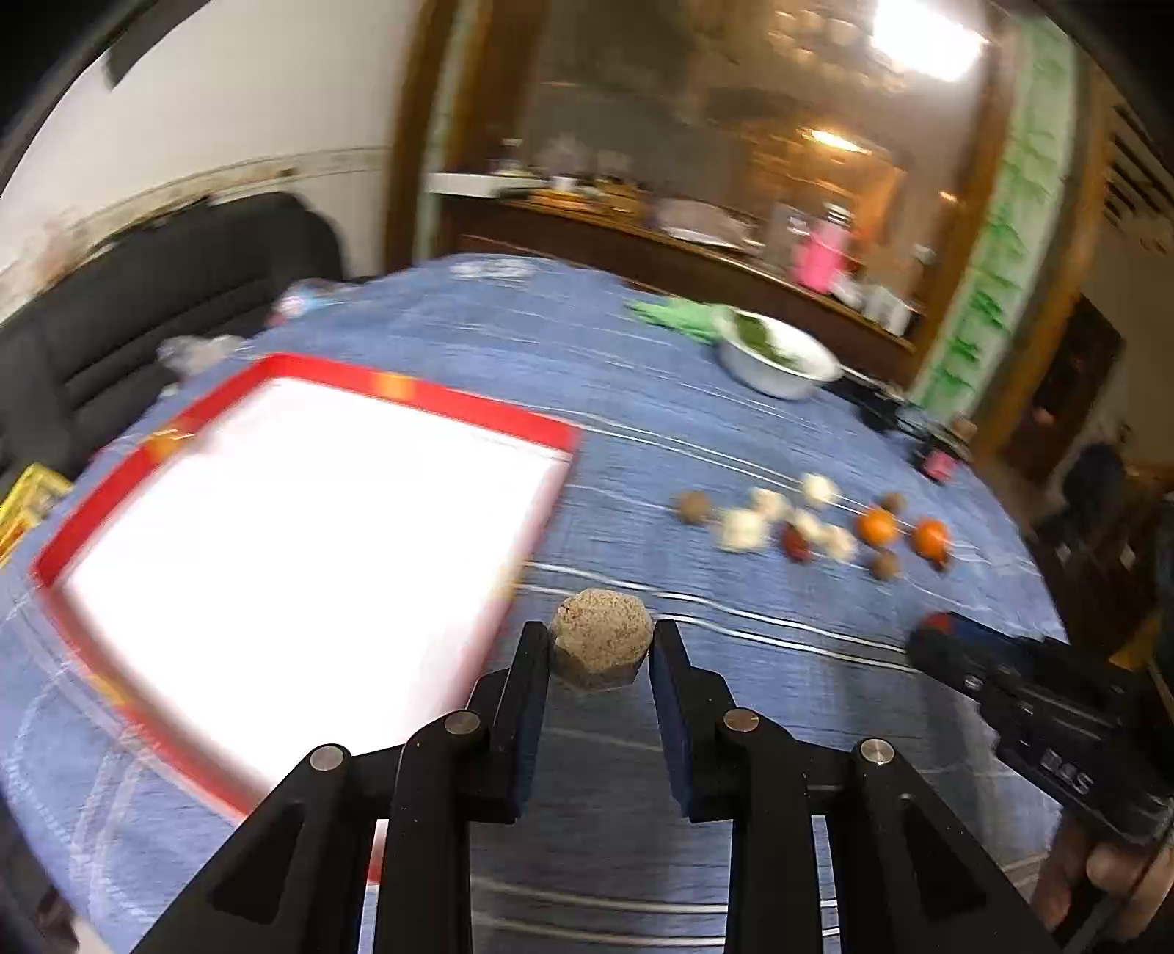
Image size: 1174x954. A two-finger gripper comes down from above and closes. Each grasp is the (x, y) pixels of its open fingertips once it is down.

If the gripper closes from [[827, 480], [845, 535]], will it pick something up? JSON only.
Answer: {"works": false, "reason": "slips"}

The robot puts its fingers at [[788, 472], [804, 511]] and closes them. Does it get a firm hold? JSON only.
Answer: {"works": false, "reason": "slips"}

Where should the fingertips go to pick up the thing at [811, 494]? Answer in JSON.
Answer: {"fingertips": [[803, 473], [827, 523]]}

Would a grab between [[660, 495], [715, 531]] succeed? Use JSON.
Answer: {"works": false, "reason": "blocked"}

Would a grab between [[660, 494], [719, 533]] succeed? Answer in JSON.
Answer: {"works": false, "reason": "blocked"}

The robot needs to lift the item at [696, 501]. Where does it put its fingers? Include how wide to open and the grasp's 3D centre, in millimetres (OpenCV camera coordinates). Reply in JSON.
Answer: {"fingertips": [[687, 484], [693, 547]], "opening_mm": 59, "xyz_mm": [62, -5, 277]}

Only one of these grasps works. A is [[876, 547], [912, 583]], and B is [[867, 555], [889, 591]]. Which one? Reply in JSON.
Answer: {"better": "B", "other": "misses"}

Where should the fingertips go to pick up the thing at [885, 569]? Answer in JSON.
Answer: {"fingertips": [[858, 552], [897, 592]]}

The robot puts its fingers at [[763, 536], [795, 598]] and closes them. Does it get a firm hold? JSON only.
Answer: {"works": false, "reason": "slips"}

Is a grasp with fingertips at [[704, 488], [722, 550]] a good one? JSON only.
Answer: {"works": false, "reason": "finger_hits_object"}

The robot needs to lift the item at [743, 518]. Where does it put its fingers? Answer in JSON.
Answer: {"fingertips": [[715, 509], [738, 577]]}

